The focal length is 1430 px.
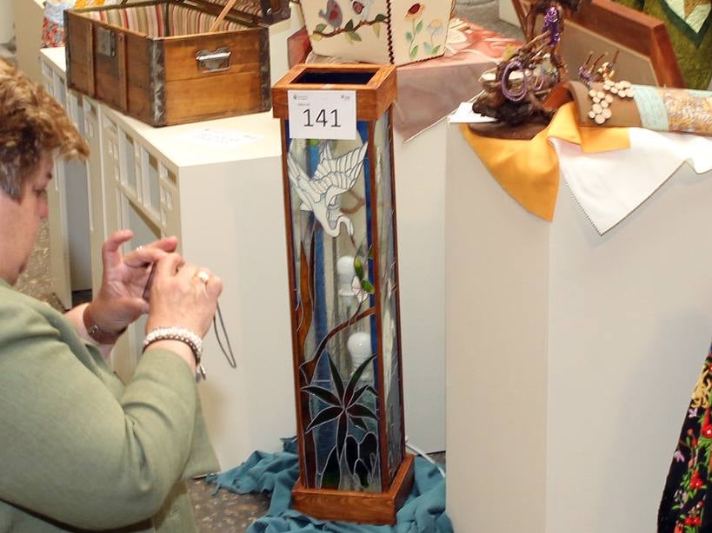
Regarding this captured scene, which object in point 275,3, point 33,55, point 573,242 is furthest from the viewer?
point 33,55

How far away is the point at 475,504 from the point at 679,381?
55 cm

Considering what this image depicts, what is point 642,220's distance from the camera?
100.0 inches

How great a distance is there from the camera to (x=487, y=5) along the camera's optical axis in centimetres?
898

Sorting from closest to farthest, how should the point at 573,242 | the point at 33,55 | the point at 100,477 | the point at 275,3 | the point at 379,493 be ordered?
1. the point at 100,477
2. the point at 573,242
3. the point at 379,493
4. the point at 275,3
5. the point at 33,55

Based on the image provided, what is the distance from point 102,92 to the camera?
12.7 feet

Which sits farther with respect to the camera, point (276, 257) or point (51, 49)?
point (51, 49)

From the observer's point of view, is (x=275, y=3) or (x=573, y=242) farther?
(x=275, y=3)

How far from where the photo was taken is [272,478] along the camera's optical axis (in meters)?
3.39

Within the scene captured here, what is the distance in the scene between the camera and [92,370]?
1666 mm

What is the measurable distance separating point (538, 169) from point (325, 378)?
913mm

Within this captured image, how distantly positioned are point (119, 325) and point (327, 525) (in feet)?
4.41

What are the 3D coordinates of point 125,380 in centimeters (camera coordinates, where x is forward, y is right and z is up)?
(403, -65, -32)

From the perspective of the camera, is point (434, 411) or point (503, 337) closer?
point (503, 337)

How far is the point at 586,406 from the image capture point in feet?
8.59

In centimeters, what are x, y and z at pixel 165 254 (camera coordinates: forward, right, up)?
(188, -25, 2)

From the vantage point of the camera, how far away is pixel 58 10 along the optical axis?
553 cm

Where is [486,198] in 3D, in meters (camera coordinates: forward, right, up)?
(2.72, 0.25, 0.13)

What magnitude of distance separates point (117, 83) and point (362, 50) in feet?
2.38

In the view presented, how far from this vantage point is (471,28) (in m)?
3.76

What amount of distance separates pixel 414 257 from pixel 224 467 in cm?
71

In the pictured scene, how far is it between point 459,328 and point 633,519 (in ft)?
1.68

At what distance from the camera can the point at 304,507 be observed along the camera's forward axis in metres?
3.24
